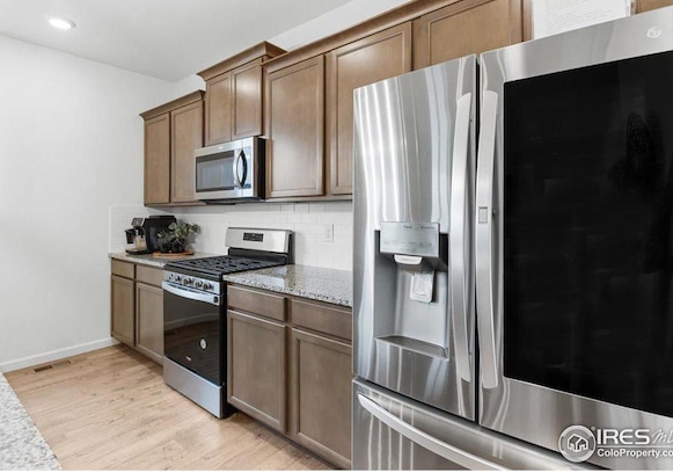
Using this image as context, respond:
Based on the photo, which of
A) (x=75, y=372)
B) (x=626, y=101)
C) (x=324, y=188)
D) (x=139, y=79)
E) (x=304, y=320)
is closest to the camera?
(x=626, y=101)

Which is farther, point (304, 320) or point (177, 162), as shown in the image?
point (177, 162)

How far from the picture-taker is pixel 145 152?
3760mm

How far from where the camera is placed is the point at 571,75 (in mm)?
941

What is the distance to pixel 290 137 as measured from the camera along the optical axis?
2386mm

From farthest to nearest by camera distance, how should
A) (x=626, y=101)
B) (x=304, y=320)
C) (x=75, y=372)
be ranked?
(x=75, y=372) > (x=304, y=320) > (x=626, y=101)

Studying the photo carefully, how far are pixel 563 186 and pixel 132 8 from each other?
2915 millimetres

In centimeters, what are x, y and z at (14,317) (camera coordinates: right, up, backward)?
(-268, -67, -300)

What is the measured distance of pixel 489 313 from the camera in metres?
1.04

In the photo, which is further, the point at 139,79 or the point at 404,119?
the point at 139,79

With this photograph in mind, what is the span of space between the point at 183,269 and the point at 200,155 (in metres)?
1.00

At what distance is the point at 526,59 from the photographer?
994mm

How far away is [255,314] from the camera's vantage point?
6.84 ft

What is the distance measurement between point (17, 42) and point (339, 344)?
3596 mm

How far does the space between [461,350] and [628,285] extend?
447mm

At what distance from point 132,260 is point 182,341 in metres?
1.06

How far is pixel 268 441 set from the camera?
2.11 metres

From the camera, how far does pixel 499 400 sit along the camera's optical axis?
1.06 meters

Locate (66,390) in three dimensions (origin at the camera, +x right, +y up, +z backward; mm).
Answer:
(-2018, -1147, -2704)

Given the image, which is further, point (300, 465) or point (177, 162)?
point (177, 162)

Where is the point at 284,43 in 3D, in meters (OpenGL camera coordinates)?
(-0.42, 1.54, -2.92)

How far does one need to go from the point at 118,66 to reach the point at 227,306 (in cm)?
283

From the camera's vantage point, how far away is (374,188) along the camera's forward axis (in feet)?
4.36
